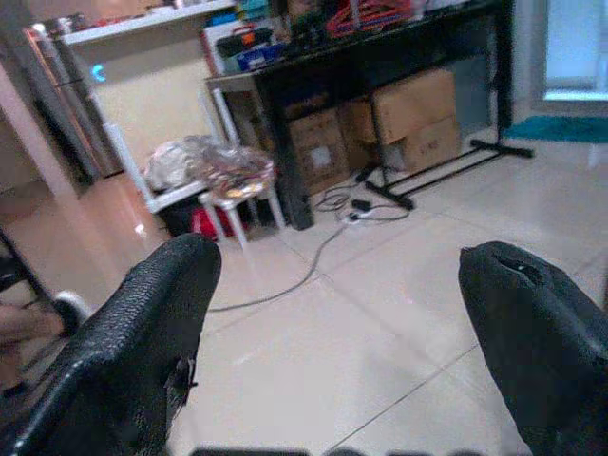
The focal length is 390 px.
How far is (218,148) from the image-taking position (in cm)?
142.9

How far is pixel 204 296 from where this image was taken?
0.088 metres

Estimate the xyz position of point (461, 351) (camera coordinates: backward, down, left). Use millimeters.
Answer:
(-923, 295, -360)

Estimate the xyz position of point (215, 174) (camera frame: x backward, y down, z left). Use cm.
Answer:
(-148.8, -20.5, 36.2)

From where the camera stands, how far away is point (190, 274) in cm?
8.0

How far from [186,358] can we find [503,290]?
6.6 centimetres

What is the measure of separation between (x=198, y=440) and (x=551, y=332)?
3.304 feet

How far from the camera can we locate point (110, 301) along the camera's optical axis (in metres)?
0.070

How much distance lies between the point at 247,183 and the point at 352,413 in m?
0.921

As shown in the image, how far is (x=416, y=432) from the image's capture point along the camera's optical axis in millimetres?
794

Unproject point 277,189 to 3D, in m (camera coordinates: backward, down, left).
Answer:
(-1.642, -0.161, 0.134)

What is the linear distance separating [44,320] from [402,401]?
0.993 meters

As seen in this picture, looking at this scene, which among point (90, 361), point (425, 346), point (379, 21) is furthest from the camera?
point (379, 21)

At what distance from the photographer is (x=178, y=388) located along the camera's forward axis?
0.071 meters

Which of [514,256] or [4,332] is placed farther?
[4,332]

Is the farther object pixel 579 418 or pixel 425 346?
pixel 425 346

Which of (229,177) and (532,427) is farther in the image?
(229,177)

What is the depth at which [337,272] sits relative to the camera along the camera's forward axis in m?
1.317

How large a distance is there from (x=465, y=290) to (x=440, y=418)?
32.62 inches

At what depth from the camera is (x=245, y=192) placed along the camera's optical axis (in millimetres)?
1489

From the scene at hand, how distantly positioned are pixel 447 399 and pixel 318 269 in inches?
24.88

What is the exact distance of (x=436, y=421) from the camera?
802 millimetres

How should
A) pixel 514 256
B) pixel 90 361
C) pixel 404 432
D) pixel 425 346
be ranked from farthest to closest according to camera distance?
pixel 425 346, pixel 404 432, pixel 514 256, pixel 90 361
